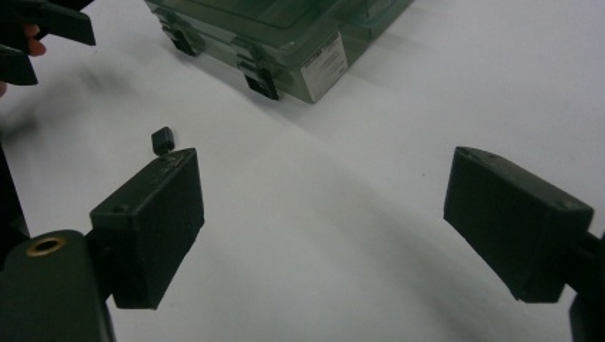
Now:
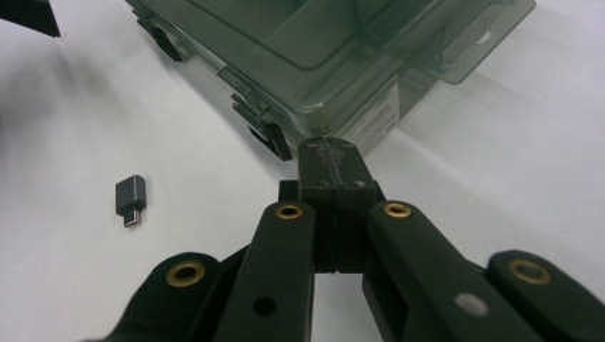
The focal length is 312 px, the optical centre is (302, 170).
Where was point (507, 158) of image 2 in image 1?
[414, 78]
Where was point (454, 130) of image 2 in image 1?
[383, 69]
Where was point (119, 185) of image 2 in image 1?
[154, 135]
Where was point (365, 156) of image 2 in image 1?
[327, 90]
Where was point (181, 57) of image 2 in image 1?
[195, 53]
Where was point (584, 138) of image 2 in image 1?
[458, 61]
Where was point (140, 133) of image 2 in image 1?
[165, 105]
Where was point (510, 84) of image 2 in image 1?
[416, 39]
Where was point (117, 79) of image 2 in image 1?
[143, 75]
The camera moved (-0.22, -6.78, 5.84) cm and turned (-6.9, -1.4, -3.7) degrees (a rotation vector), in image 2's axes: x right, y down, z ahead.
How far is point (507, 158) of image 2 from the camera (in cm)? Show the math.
Match in image 1: (414, 78)
Lens distortion: small
With the camera's turn undone = (414, 78) rotated by (6.9, 1.4, 3.7) degrees = (435, 43)
Disparity in y = 43 - 158 = -115 px
Pixels from centre = 43 - 170 = -127 px
Depth = (focal length · move down - pixels from centre · move ahead) / disparity = (312 · (-6.78) - (-127) · 5.84) / (-115) = (-2115.36 - (-741.68)) / (-115) = -1373.68 / (-115) = 11.9 cm
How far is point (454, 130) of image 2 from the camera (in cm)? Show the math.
Match in image 1: (383, 69)
Lens distortion: small
With the camera's turn undone = (383, 69) rotated by (6.9, 1.4, 3.7) degrees = (403, 31)
Disparity in y = 31 - 130 = -99 px
Pixels from centre = 31 - 170 = -139 px
Depth = (focal length · move down - pixels from centre · move ahead) / disparity = (312 · (-6.78) - (-139) · 5.84) / (-99) = (-2115.36 - (-811.76)) / (-99) = -1303.6 / (-99) = 13.2 cm
